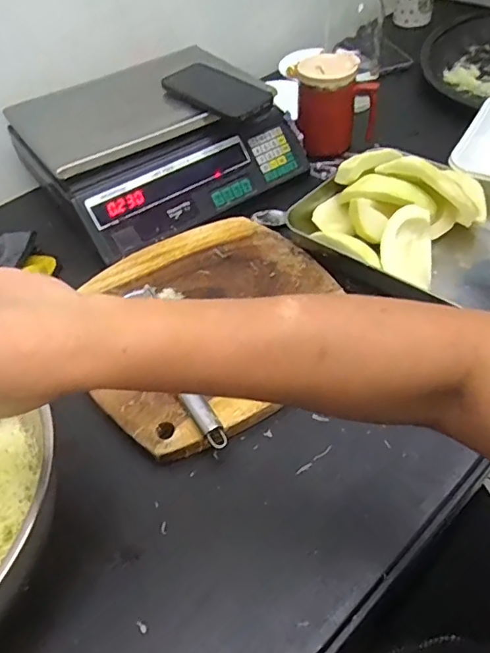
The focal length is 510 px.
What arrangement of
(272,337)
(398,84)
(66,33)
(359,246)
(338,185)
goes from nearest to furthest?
(272,337) < (359,246) < (338,185) < (66,33) < (398,84)

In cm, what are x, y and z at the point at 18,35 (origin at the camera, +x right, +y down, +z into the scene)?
(-32.4, -41.6, 72.9)

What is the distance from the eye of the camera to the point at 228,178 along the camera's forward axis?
71.9 centimetres

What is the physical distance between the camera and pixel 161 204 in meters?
0.682

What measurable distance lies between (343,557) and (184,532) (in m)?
0.137

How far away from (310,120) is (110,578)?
2.256 ft

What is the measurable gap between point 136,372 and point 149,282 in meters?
0.376

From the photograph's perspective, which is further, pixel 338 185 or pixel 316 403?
pixel 338 185

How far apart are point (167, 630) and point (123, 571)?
0.060m

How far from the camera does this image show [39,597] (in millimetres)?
412

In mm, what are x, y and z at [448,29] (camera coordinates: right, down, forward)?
(446, -651, 1117)

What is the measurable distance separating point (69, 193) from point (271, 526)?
0.473 m

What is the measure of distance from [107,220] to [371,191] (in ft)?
1.110

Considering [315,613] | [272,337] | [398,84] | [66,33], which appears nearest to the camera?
[272,337]

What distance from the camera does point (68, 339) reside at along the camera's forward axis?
26.8cm

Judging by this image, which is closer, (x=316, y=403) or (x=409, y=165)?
(x=316, y=403)

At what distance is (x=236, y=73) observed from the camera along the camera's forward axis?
0.760 metres

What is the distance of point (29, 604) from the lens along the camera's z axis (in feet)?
1.342

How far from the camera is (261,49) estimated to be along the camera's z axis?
1.119 m

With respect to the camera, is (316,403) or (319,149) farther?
(319,149)

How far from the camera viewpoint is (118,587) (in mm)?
417

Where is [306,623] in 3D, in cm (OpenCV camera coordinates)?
(4.7, 22.6, 38.7)

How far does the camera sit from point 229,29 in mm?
1080
